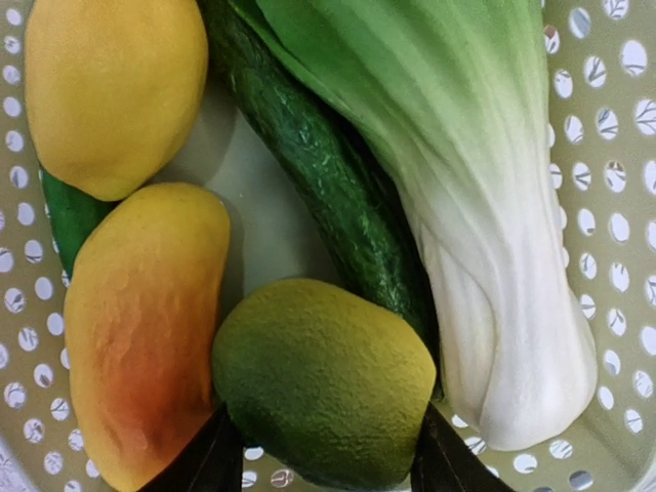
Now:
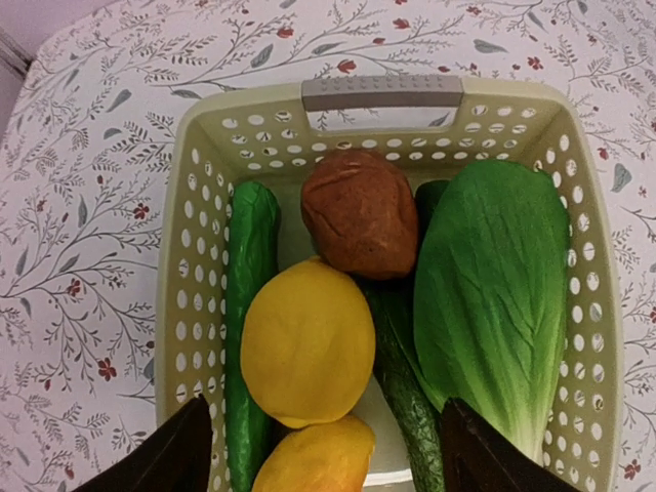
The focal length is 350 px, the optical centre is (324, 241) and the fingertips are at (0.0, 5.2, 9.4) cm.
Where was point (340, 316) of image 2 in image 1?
out of view
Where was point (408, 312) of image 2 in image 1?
out of view
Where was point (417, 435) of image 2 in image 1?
[312, 172]
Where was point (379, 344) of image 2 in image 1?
[215, 34]
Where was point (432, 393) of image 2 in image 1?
[309, 76]
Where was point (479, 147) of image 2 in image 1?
out of view
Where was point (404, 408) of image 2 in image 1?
[273, 124]
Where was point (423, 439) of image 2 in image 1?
[325, 178]
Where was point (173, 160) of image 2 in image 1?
out of view
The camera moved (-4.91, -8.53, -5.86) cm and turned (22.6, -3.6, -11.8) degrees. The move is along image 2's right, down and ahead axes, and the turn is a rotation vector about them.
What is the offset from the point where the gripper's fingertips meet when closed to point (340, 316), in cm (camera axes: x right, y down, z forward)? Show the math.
Match in image 1: out of view, so can't triangulate
Depth ≈ 15.2 cm
Right of the camera = (x - centre x) * depth / focal length = (340 - 324) * 15.2 / 350 = 0.7 cm
Down from the camera = (y - centre y) * depth / focal length = (316 - 241) * 15.2 / 350 = 3.3 cm
From the fingertips = (right, down, depth) - fingertips = (0.7, 3.3, 15.2) - (0.0, 5.2, 9.4) = (0.7, -1.9, 5.8) cm
Between the fingers? no
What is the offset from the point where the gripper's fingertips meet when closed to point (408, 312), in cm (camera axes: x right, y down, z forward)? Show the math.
Match in image 1: out of view, so can't triangulate
Depth ≈ 17.2 cm
Right of the camera = (x - centre x) * depth / focal length = (408 - 324) * 17.2 / 350 = 4.1 cm
Down from the camera = (y - centre y) * depth / focal length = (312 - 241) * 17.2 / 350 = 3.5 cm
From the fingertips = (right, down, depth) - fingertips = (4.1, 3.5, 17.2) - (0.0, 5.2, 9.4) = (4.1, -1.7, 7.8) cm
Between the fingers? no
